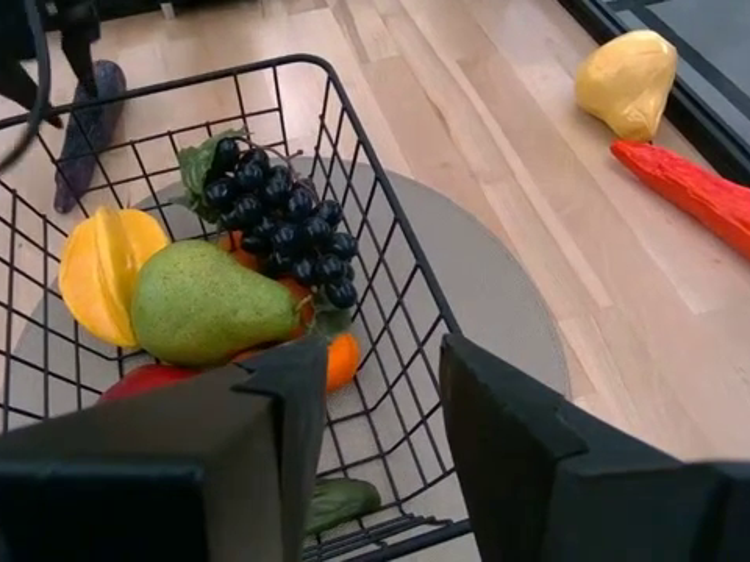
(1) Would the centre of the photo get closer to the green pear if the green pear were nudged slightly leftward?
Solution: no
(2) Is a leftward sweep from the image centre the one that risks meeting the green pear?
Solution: yes
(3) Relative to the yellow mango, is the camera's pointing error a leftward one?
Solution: no
